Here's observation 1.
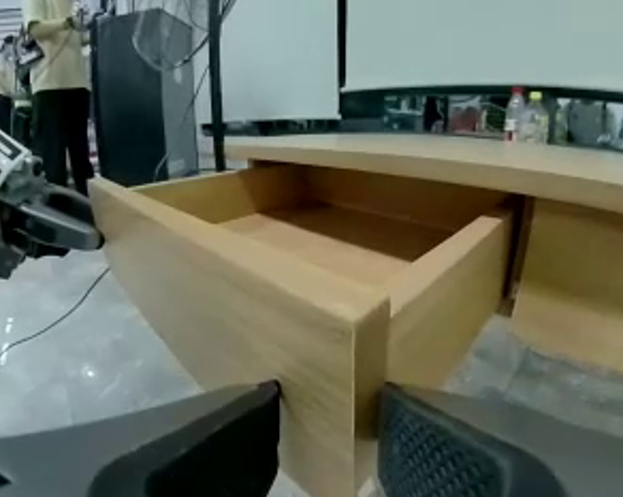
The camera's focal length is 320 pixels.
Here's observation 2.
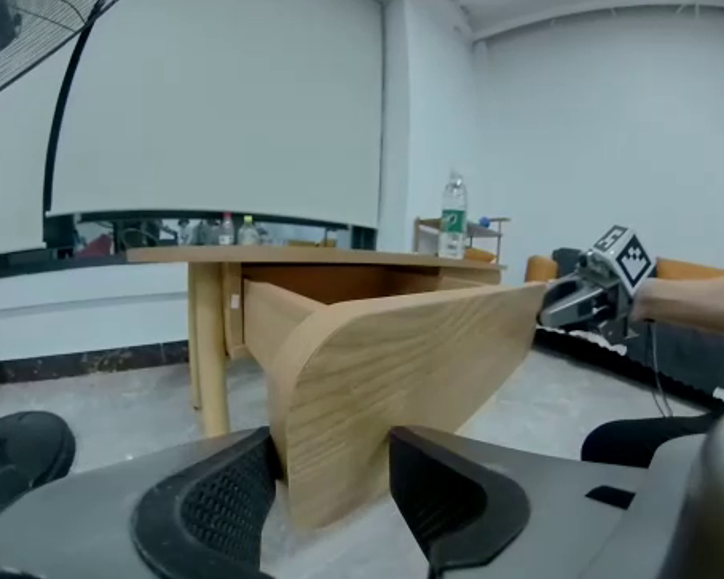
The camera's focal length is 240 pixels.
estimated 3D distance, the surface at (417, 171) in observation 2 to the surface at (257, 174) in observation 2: 36.5 in.
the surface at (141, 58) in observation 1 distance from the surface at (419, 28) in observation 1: 47.2 in.
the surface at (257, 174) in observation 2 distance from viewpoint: 40.4 in.
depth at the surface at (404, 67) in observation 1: 44.1 in.
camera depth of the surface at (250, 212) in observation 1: 15.5 in.
